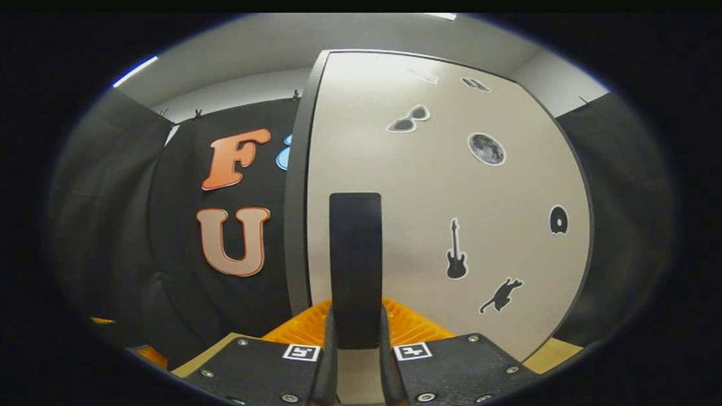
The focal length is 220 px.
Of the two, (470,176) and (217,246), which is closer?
(470,176)

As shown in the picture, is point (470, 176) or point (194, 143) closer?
point (470, 176)

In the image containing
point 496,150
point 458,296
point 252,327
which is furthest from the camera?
point 252,327

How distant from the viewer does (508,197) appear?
187mm

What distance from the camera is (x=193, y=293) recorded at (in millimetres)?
559

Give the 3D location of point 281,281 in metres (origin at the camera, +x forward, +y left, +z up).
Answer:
(0.653, 0.284, -0.316)

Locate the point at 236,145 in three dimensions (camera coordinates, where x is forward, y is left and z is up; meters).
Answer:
(0.711, 0.505, 0.281)

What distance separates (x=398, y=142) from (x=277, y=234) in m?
0.622

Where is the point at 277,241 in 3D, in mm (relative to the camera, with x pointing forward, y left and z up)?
(680, 295, -150)

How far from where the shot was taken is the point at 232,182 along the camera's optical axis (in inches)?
26.77

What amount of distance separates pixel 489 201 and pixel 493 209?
0.011 m

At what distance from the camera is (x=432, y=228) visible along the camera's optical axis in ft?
0.582

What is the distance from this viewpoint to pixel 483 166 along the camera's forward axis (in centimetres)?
19.4

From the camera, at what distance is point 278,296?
638 mm

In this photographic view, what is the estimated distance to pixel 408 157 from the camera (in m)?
0.193

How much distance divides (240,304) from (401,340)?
787 mm

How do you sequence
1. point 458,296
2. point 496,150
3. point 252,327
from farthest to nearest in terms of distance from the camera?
point 252,327, point 496,150, point 458,296

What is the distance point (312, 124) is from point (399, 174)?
0.108m

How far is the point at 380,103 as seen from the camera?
0.211 m

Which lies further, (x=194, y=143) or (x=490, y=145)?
(x=194, y=143)

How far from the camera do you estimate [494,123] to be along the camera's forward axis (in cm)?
21.3

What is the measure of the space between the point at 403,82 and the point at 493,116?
0.131m

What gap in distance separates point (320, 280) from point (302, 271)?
0.018 meters
